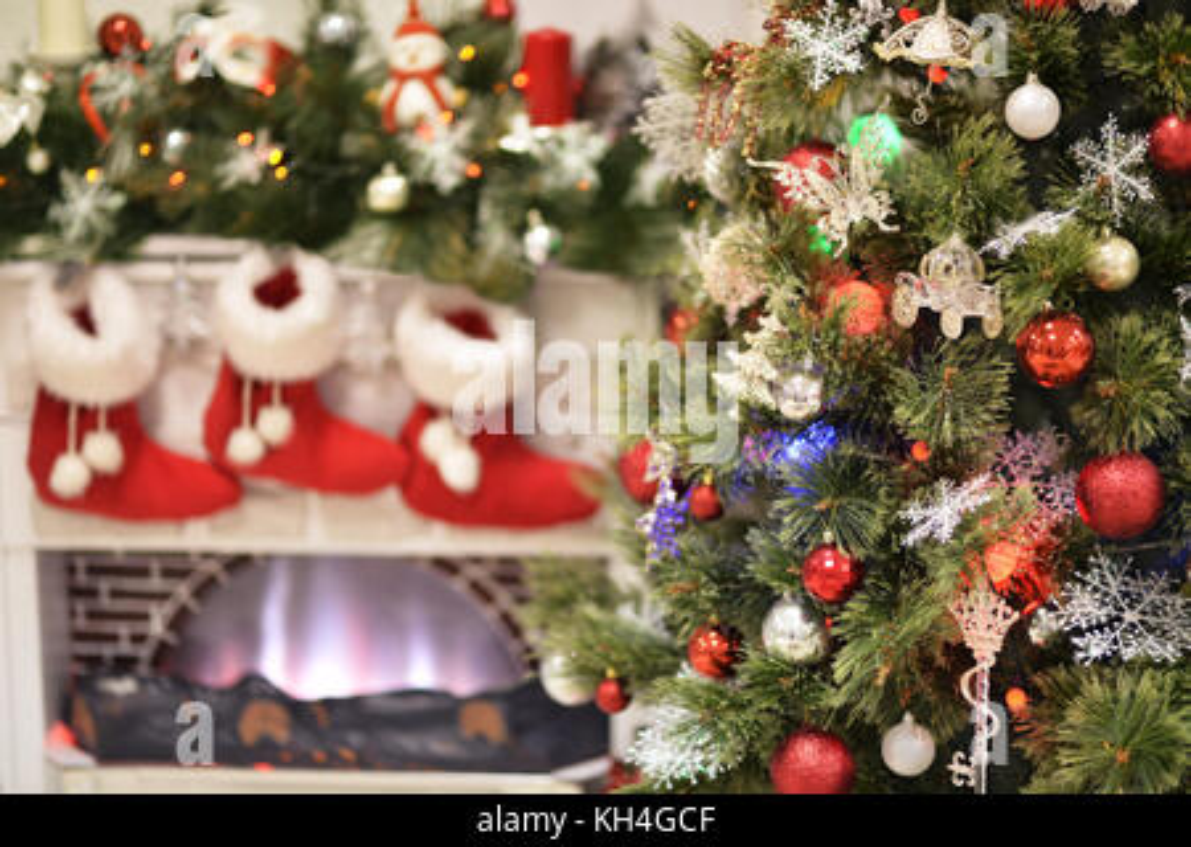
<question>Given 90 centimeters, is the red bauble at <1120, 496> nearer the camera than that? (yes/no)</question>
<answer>No</answer>
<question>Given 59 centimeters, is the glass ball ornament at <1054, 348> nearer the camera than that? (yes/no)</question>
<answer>No</answer>
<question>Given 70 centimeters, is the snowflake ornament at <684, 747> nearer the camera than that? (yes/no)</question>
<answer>No</answer>
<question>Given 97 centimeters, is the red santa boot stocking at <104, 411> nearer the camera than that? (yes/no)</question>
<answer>No</answer>
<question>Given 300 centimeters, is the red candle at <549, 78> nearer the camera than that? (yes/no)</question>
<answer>Yes</answer>
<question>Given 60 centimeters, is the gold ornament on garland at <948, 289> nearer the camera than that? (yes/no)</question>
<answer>No</answer>
